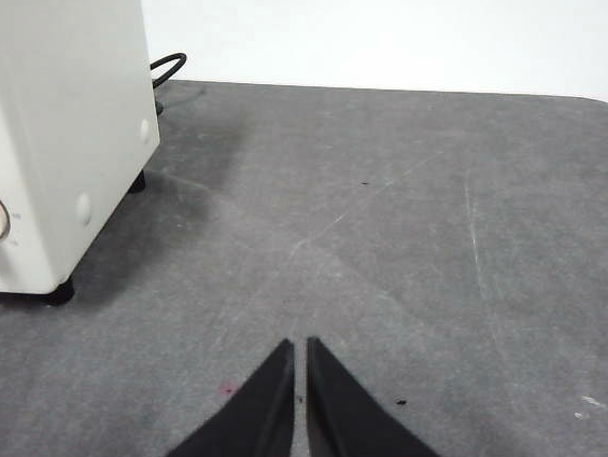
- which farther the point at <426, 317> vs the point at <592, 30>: the point at <592, 30>
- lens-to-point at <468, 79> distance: 67.4 centimeters
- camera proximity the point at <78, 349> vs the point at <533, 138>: the point at <78, 349>
